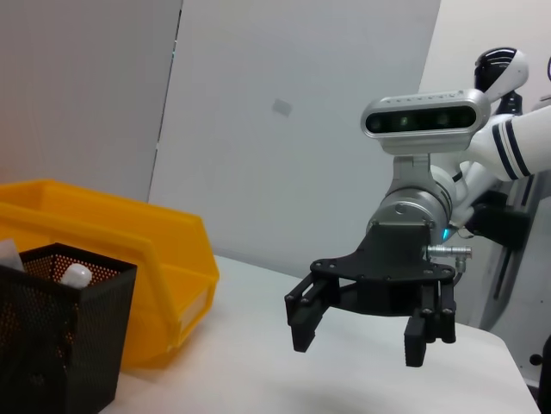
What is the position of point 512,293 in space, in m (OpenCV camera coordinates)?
(0.914, 0.317, 1.992)

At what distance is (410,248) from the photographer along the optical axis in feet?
1.239

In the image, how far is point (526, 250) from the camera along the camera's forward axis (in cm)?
196.2

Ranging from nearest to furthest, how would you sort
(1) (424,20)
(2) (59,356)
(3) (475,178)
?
(2) (59,356) < (1) (424,20) < (3) (475,178)

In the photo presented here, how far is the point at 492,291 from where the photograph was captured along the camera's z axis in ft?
6.805

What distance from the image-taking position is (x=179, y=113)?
88.9 centimetres

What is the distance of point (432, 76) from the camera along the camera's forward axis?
243.3cm

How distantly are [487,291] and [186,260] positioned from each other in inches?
71.79

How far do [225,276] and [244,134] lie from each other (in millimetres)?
244

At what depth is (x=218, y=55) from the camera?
86.5cm

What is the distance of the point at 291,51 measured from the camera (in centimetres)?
84.2

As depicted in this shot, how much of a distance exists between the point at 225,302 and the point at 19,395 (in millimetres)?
343

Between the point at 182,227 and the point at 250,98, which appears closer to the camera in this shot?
the point at 182,227

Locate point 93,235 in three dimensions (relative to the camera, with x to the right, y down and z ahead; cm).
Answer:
(-14.5, 2.2, 43.5)

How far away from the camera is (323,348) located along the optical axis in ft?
1.949

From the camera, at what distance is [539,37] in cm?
231.8

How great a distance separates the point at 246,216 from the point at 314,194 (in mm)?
122

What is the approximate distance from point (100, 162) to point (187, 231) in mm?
255

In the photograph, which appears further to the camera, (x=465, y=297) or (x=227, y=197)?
(x=465, y=297)

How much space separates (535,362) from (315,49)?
1710 mm

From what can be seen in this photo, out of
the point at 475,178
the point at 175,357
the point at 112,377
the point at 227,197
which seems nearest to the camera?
the point at 112,377

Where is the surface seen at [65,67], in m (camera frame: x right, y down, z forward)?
(-0.238, -0.165, 0.618)
